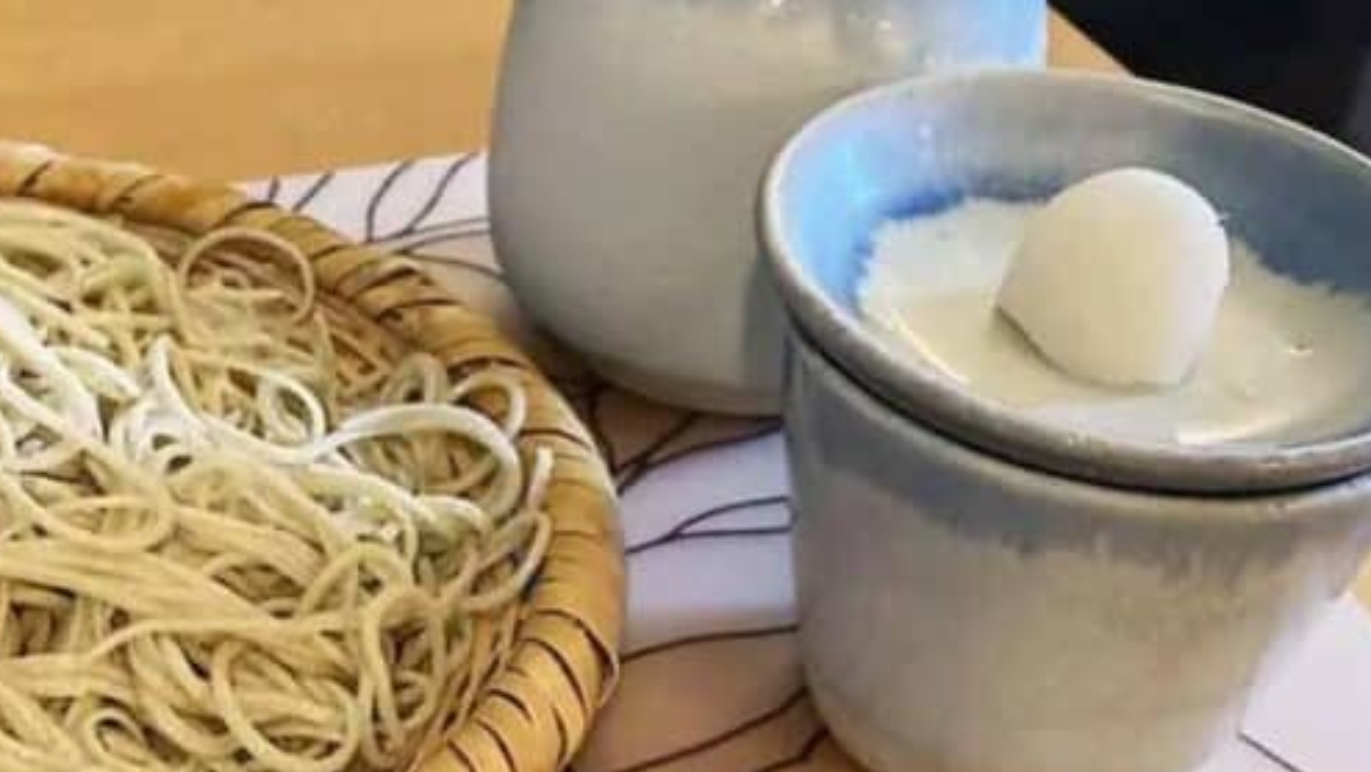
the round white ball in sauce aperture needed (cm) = 2.9
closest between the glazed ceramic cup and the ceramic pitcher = glazed ceramic cup
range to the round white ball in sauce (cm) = 44.4
